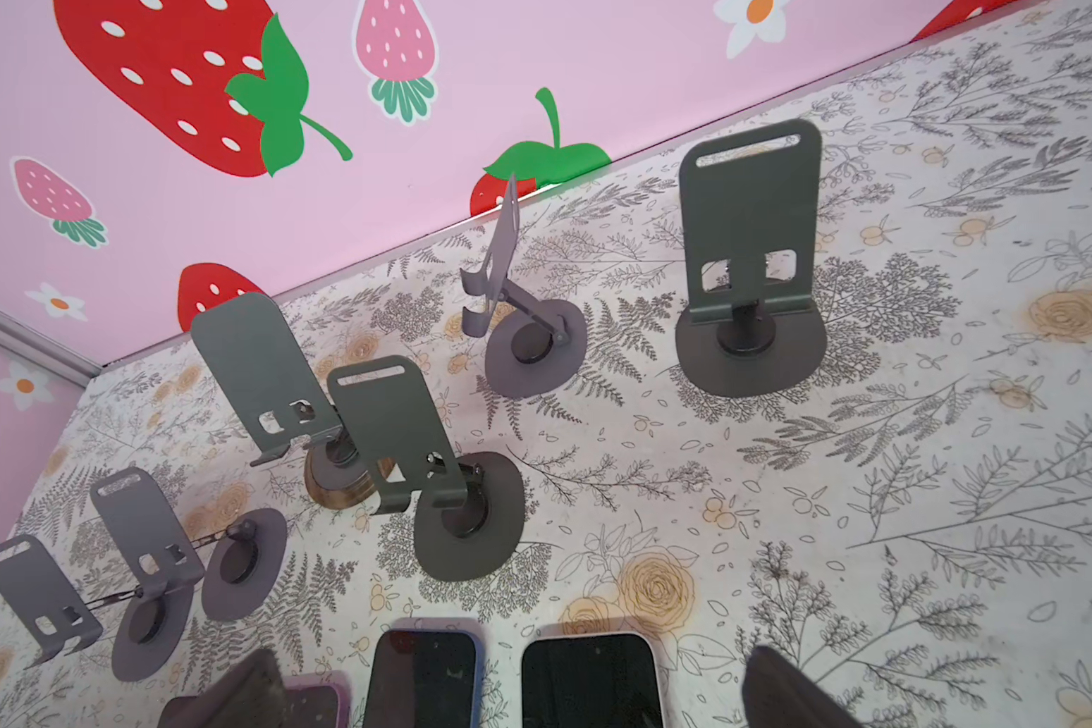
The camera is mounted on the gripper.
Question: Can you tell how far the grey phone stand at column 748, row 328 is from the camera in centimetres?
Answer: The grey phone stand at column 748, row 328 sits about 29 centimetres away.

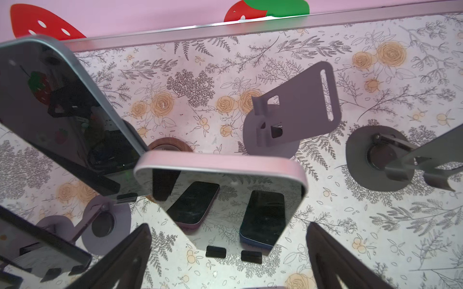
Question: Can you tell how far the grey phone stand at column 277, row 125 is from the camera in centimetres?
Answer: The grey phone stand at column 277, row 125 sits about 18 centimetres away.

